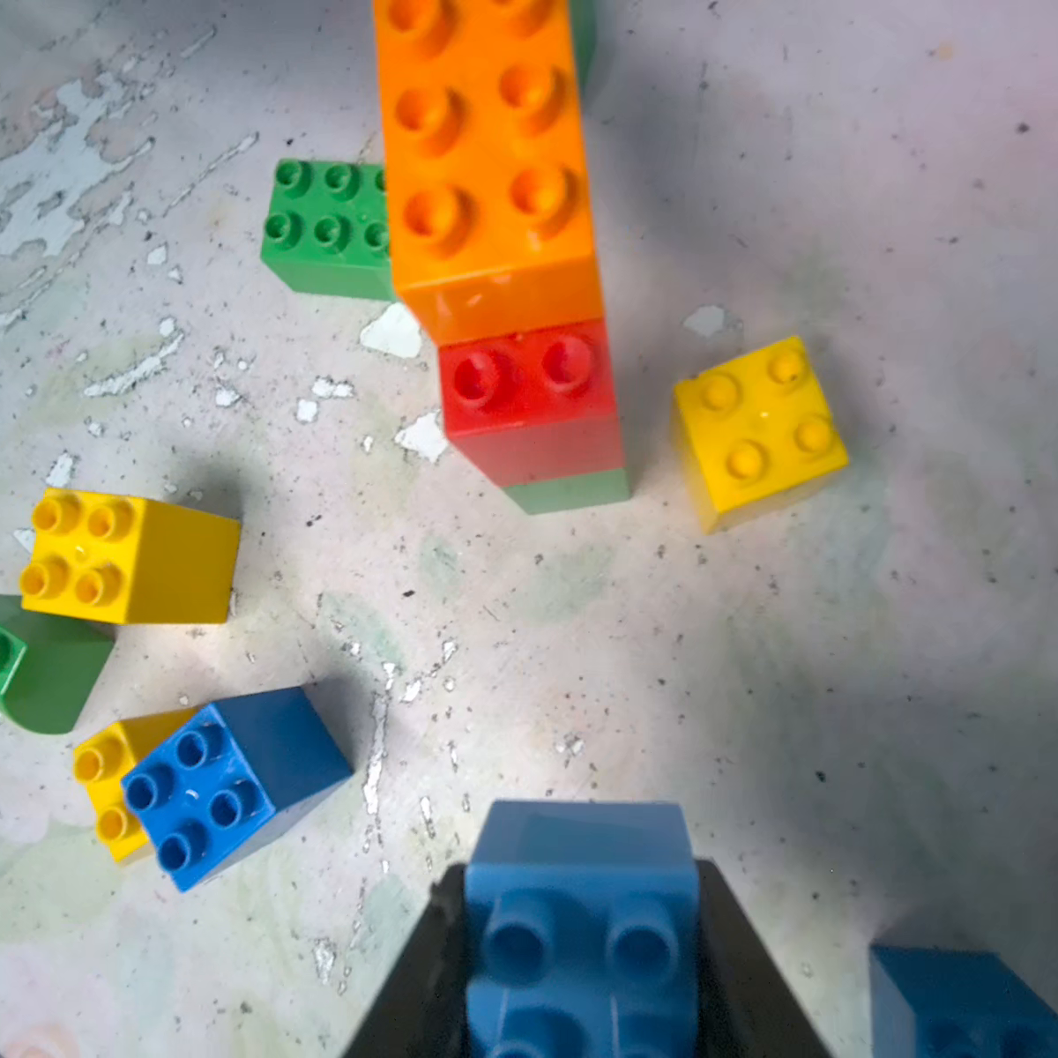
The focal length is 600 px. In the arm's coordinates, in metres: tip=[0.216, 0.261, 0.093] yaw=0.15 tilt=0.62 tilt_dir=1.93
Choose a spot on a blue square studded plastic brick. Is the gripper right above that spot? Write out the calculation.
Blue square studded plastic brick: at (582, 925)
Where the gripper would land: (570, 888)
Error right in the image ≈ 0.003 m
Error up in the image ≈ 0.002 m
Image right, in the arm's axes = (cos(yaw), sin(yaw)) = (cos(0.15), sin(0.15)) = (0.989, 0.149)
Image up, in the arm's axes = (-sin(yaw), cos(yaw)) = (-0.149, 0.989)
Move = error right × image right + error up × image up = 0.003 × (0.989, 0.149) + 0.002 × (-0.149, 0.989) = (0.003, 0.002) m
Goal = tip + move = (0.216, 0.261) + (0.003, 0.002) = (0.219, 0.263) m
Length of the move = √(0.003² + 0.002²) = 0.004 m
Lined up (within 0.02 m)? 0.004 < 0.02, so yes
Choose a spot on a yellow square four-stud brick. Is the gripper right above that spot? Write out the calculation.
Yellow square four-stud brick: at (759, 427)
Where the gripper would land: (570, 888)
Error right in the image ≈ 0.039 m
Error up in the image ≈ 0.083 m
Image right, in the arm's axes = (cos(yaw), sin(yaw)) = (cos(0.15), sin(0.15)) = (0.989, 0.149)
Image up, in the arm's axes = (-sin(yaw), cos(yaw)) = (-0.149, 0.989)
Move = error right × image right + error up × image up = 0.039 × (0.989, 0.149) + 0.083 × (-0.149, 0.989) = (0.026, 0.088) m
Goal = tip + move = (0.216, 0.261) + (0.026, 0.088) = (0.242, 0.349) m
Length of the move = √(0.026² + 0.088²) = 0.092 m
Lined up (within 0.02 m)? 0.092 ≥ 0.02, so no
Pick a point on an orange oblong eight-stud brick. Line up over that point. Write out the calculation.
Orange oblong eight-stud brick: at (490, 155)
Where the gripper would land: (570, 888)
Error right in the image ≈ -0.009 m
Error up in the image ≈ 0.105 m
Image right, in the arm's axes = (cos(yaw), sin(yaw)) = (cos(0.15), sin(0.15)) = (0.989, 0.149)
Image up, in the arm's axes = (-sin(yaw), cos(yaw)) = (-0.149, 0.989)
Move = error right × image right + error up × image up = -0.009 × (0.989, 0.149) + 0.105 × (-0.149, 0.989) = (-0.025, 0.103) m
Goal = tip + move = (0.216, 0.261) + (-0.025, 0.103) = (0.191, 0.364) m
Length of the move = √((-0.025)² + 0.103²) = 0.106 m
Lined up to begin with (within 0.02 m)? 0.106 ≥ 0.02, so no
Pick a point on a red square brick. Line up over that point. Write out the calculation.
Red square brick: at (531, 404)
Where the gripper would land: (570, 888)
Error right in the image ≈ -0.008 m
Error up in the image ≈ 0.075 m
Image right, in the arm's axes = (cos(yaw), sin(yaw)) = (cos(0.15), sin(0.15)) = (0.989, 0.149)
Image up, in the arm's axes = (-sin(yaw), cos(yaw)) = (-0.149, 0.989)
Move = error right × image right + error up × image up = -0.008 × (0.989, 0.149) + 0.075 × (-0.149, 0.989) = (-0.019, 0.073) m
Goal = tip + move = (0.216, 0.261) + (-0.019, 0.073) = (0.197, 0.334) m
Length of the move = √((-0.019)² + 0.073²) = 0.075 m
Lined up to begin with (within 0.02 m)? 0.075 ≥ 0.02, so no
